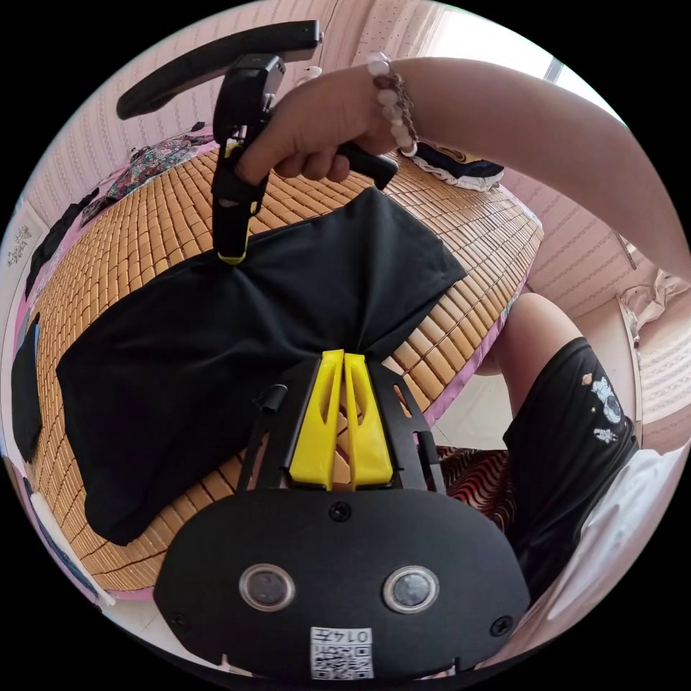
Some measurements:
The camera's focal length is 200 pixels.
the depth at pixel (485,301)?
Approximately 256 millimetres.
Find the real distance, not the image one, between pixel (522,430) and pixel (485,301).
Approximately 199 millimetres.
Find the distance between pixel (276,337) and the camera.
Approximately 174 millimetres.
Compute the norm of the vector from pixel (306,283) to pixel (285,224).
Approximately 122 millimetres.
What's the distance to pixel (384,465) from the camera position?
Approximately 64 millimetres.
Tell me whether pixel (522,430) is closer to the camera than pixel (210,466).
No.
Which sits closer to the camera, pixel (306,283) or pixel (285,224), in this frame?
Pixel (306,283).
